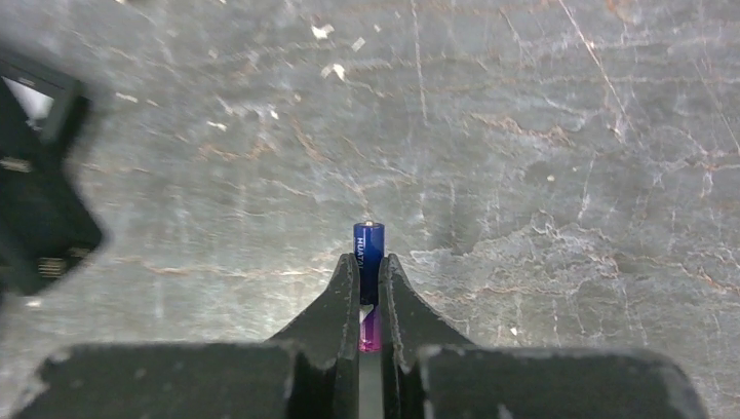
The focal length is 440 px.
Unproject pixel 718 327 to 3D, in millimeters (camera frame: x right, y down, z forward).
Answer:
(156, 53, 194)

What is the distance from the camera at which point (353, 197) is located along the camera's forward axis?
9.05 inches

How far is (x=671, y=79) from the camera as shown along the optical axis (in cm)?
20.8

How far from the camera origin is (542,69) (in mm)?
219

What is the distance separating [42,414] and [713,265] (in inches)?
9.62

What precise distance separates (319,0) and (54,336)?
24.2cm

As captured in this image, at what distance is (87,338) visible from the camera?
250 mm

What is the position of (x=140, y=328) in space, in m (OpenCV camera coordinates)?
(-0.127, 0.065, 0.245)

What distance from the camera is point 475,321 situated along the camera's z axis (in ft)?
0.699

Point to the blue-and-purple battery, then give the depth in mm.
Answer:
(368,240), 142 mm

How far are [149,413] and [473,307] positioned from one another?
19.7 cm

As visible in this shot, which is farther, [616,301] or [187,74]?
[187,74]

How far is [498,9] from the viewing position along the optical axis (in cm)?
22.6

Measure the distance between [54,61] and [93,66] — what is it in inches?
1.10

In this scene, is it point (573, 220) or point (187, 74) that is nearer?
point (573, 220)

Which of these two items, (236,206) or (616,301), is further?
(236,206)

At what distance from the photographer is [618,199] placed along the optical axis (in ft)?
0.679

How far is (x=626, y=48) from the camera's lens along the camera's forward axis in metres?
0.213
